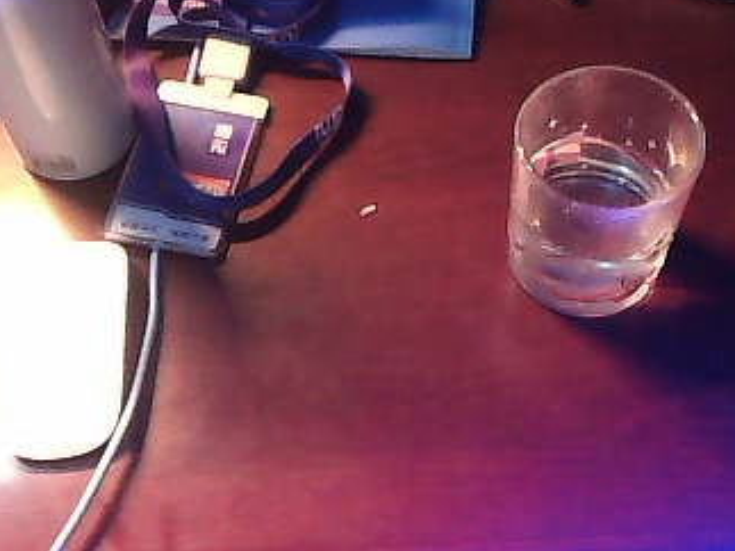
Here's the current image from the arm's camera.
- Give me the range from the camera to point [135, 208].
- Approximately 52.4 cm.
- How far away from the viewer does point [126, 431] sit?
- Approximately 46.9 cm.
- Not the pixel distance, the real one: how far is point [260, 347] from point [126, 431]?
- Approximately 7.1 cm.
- What's nearer the camera in this picture, point [415, 415] or point [399, 39]?
- Point [415, 415].
- how far away is point [176, 399] from the camera in this shot
- Approximately 47.7 cm.
- Tell me how far it is between point [176, 399] and point [135, 208].
- Approximately 10.6 cm.
- I want to know how far point [260, 347] is from the camera.
- Approximately 48.9 cm.
